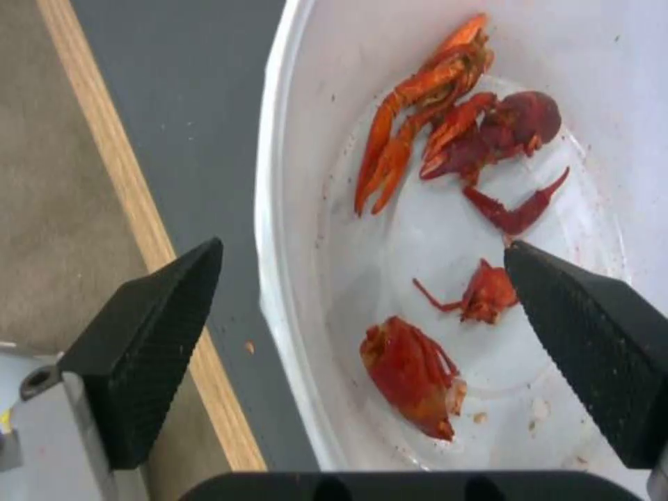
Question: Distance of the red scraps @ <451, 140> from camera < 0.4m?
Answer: Yes

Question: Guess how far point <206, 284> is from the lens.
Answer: Depth: 0.106m.

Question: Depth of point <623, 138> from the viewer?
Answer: That's 0.190m.

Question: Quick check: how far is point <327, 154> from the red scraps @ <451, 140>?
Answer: Around 0.069m.

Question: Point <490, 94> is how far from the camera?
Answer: 0.189m, roughly.

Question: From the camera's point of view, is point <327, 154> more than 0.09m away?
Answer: Yes

